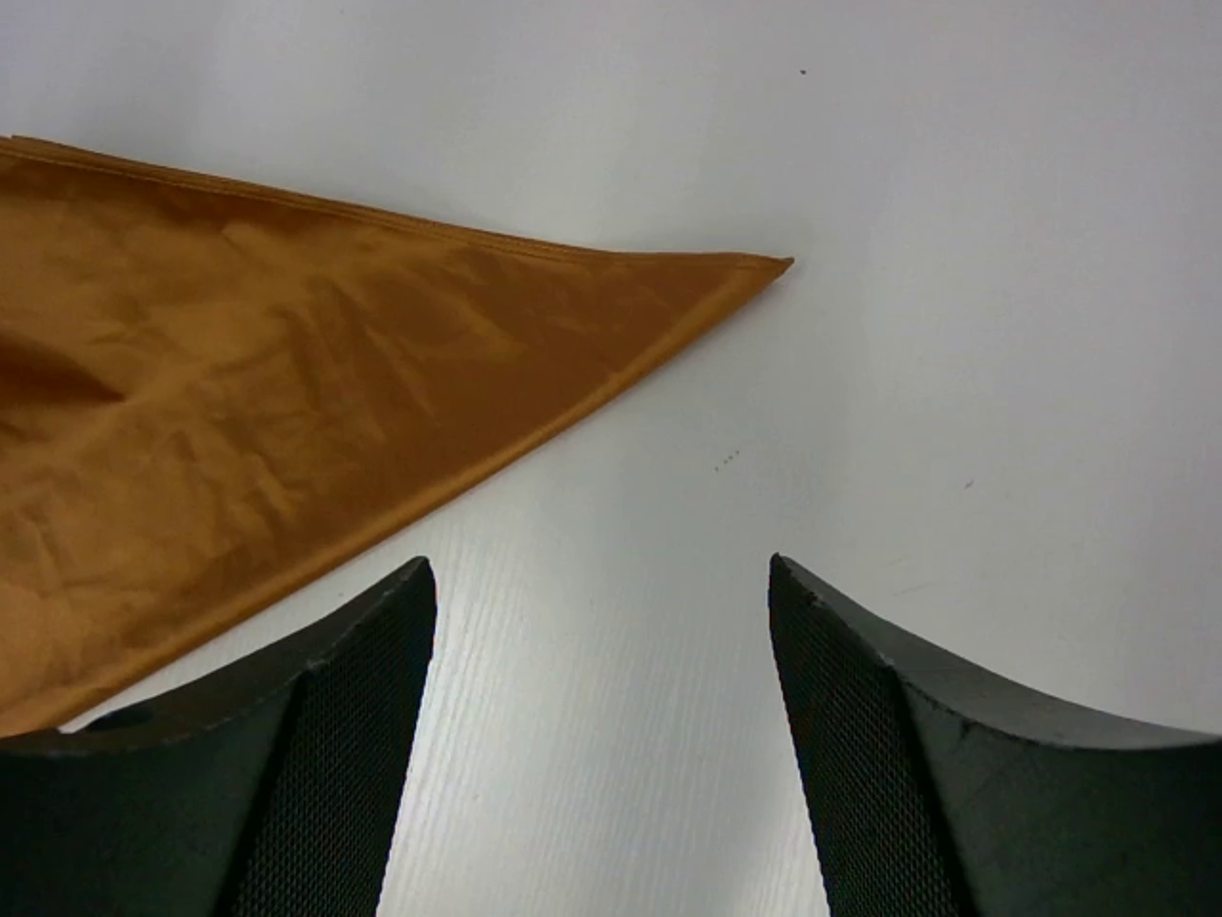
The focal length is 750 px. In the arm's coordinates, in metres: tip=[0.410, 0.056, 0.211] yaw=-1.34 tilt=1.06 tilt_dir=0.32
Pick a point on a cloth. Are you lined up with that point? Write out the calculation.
Cloth: pixel (252, 377)
Spot straight below the gripper: (670, 586)
Offset right in the image ≈ -0.219 m
Offset up in the image ≈ 0.111 m
Image right, in the arm's axes = (cos(yaw), sin(yaw)) = (cos(-1.34), sin(-1.34)) = (0.229, -0.973)
Image up, in the arm's axes = (-sin(yaw), cos(yaw)) = (0.973, 0.229)
Move = offset right × image right + offset up × image up = -0.219 × (0.229, -0.973) + 0.111 × (0.973, 0.229) = (0.058, 0.239) m
Target = tip + move = (0.410, 0.056) + (0.058, 0.239) = (0.468, 0.295) m
Distance to move = √(0.058² + 0.239²) = 0.246 m
Lined up (within 0.02 m)? 0.246 ≥ 0.02, so no
